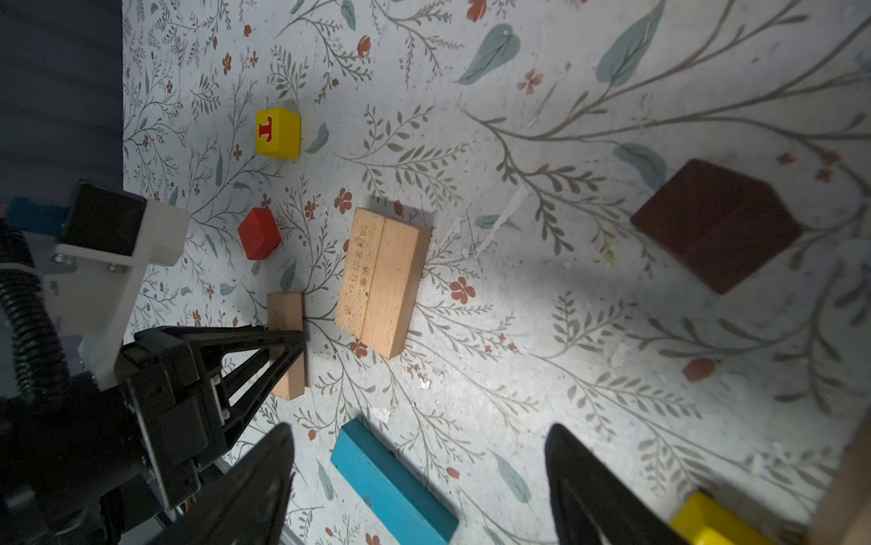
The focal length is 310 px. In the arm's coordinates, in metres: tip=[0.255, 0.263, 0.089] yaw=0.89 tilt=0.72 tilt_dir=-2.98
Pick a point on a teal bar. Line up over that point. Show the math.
Teal bar: pixel (418, 521)
Going straight down, the gripper lands at: (498, 366)
Gap right in the image ≈ -0.043 m
Gap up in the image ≈ -0.089 m
Image right, in the arm's axes = (cos(yaw), sin(yaw)) = (cos(0.89), sin(0.89)) = (0.629, 0.777)
Image up, in the arm's axes = (-sin(yaw), cos(yaw)) = (-0.777, 0.629)
Move = gap right * image right + gap up * image up = -0.043 * (0.629, 0.777) + (-0.089) * (-0.777, 0.629) = (0.042, -0.089) m
New position = tip + move = (0.255, 0.263) + (0.042, -0.089) = (0.297, 0.174) m
Length of the move = sqrt(0.042^2 + (-0.089)^2) = 0.098 m
Already lined up (within 0.02 m)? 0.098 >= 0.02, so no
